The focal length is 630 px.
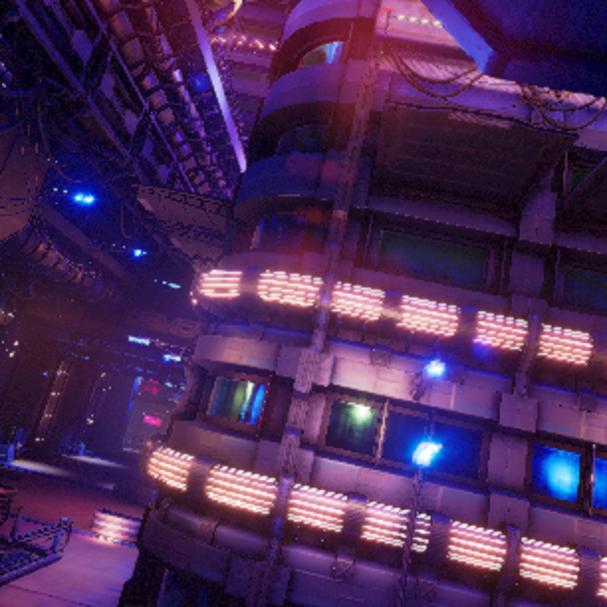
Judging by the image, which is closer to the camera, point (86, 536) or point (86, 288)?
point (86, 536)

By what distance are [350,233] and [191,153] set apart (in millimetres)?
16406

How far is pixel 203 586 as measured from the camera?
16152 mm

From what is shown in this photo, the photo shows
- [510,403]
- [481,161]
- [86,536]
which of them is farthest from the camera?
[86,536]

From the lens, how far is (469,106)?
17.4 meters

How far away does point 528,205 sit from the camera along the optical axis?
16631 mm

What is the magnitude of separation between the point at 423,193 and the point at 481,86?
3.77 m

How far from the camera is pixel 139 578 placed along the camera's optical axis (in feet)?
60.8

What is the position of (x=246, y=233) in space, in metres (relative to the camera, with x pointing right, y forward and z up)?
(-1.78, 20.19, 2.36)

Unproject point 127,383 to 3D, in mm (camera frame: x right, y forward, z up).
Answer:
(-18839, 71610, -8015)

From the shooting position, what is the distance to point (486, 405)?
1587 centimetres

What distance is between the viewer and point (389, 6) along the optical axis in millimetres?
16966

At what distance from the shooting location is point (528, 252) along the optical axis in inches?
667

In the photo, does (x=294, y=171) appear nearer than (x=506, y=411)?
No

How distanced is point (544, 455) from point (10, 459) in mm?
39250

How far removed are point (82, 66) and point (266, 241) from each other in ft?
26.1

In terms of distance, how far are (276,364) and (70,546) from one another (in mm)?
15118

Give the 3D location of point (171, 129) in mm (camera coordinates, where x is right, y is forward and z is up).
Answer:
(-6044, 28405, 8082)

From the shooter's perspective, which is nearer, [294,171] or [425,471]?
[425,471]

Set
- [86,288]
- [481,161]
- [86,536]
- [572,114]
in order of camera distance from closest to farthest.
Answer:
1. [481,161]
2. [572,114]
3. [86,536]
4. [86,288]

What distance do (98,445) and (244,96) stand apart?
38.0 meters

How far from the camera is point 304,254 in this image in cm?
1657

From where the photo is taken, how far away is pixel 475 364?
53.2 feet
